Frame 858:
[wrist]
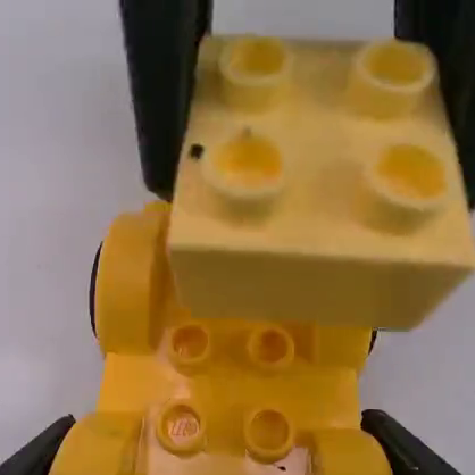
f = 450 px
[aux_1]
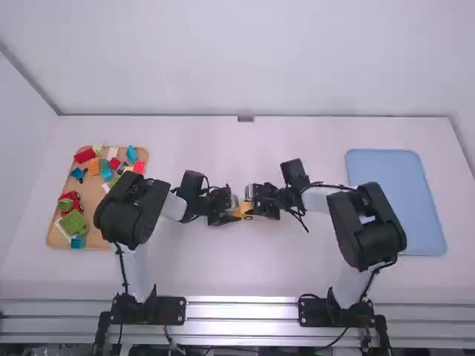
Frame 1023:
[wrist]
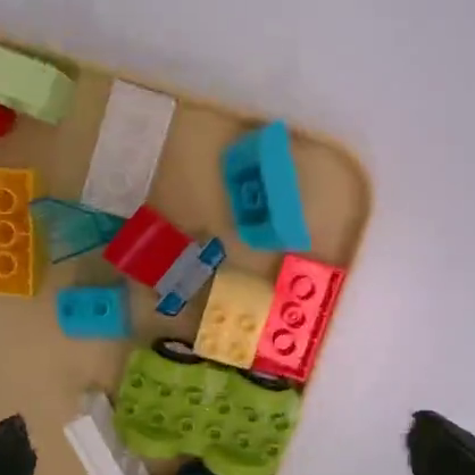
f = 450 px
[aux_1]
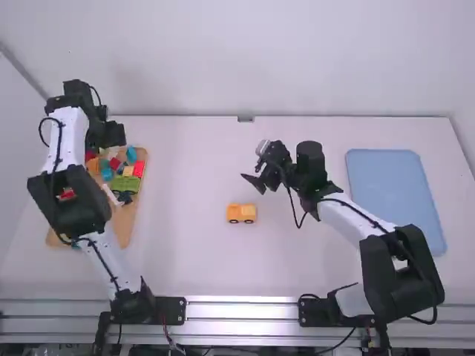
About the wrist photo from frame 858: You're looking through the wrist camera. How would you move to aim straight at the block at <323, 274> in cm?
The move is 1.2 centimeters right and 5.0 centimeters up.

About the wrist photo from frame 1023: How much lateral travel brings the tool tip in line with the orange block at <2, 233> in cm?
Just about 11.3 centimeters left.

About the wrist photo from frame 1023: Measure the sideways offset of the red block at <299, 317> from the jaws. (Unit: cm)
About 4.3 centimeters right, I think.

